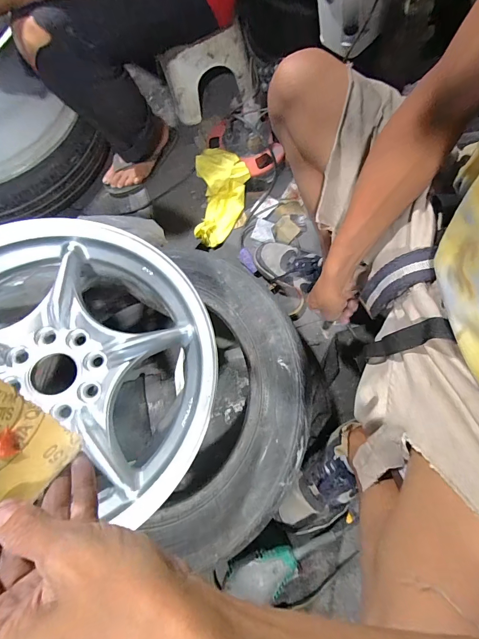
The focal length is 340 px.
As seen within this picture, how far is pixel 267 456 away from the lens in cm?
53.2

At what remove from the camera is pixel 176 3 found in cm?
58.2

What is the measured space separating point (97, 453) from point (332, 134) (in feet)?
1.65

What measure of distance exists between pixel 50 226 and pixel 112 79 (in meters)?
0.31

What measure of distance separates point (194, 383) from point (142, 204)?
1.943 ft

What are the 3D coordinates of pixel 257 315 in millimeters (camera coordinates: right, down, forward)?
(36, -14, 599)

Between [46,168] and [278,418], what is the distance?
0.75m

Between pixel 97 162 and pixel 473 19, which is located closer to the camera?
pixel 473 19

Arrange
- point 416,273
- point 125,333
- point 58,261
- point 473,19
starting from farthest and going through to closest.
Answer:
1. point 58,261
2. point 125,333
3. point 416,273
4. point 473,19

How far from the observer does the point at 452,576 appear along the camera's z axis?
249 millimetres

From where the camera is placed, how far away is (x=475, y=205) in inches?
10.64

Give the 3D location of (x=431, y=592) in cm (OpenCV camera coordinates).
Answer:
(13.3, 18.3, 24.6)

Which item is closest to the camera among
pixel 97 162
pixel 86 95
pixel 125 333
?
pixel 125 333

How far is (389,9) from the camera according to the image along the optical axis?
0.52m

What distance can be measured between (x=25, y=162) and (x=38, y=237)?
16.04 inches

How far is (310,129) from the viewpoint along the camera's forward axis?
420 millimetres

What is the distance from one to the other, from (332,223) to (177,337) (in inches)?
11.19

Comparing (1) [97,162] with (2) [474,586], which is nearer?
(2) [474,586]

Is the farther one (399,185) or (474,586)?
(399,185)

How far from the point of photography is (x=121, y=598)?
0.574 feet

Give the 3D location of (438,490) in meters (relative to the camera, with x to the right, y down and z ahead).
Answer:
(0.177, 0.147, 0.305)

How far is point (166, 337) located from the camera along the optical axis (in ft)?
1.55

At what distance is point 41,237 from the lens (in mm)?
469
